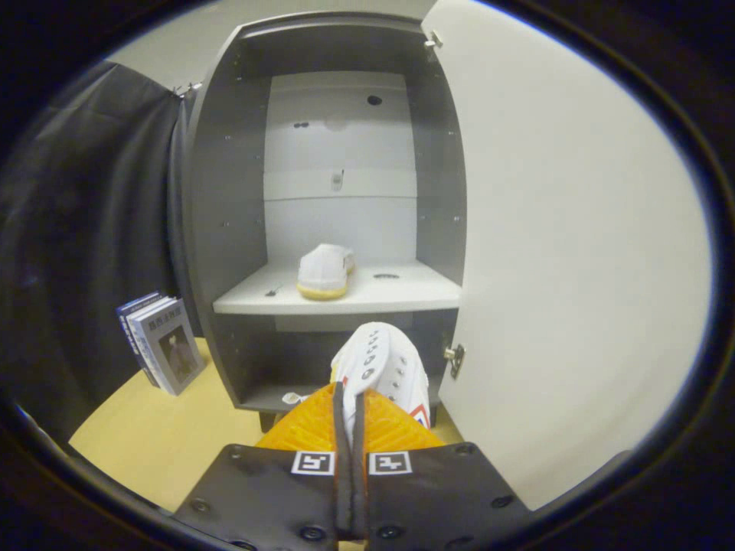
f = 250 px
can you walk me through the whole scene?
a gripper with orange fingers is holding a white shoe in front of an open grey cabinet with a white door. another white shoe sits on the shelf inside. off to the left, a few books stand on a yellowish surface next to a black curtain.
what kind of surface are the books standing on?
a light yellow, wood-like surface
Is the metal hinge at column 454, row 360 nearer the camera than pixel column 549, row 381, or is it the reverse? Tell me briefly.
Should be pixel column 549, row 381.
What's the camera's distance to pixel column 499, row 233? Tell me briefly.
0.23 m, roughly.
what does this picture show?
it's a wide-angle view of a gripper with a white shoe at an open cabinet that has another shoe on its shelf.
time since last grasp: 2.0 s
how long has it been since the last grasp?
it's been 2.0 seconds since the last grasp.
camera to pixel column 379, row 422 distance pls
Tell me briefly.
It's 0.10 m away.
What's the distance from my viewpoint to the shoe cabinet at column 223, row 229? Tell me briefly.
Roughly 0.32 m from the viewpoint.
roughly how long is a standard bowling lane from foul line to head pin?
about 18 metres (60 feet)
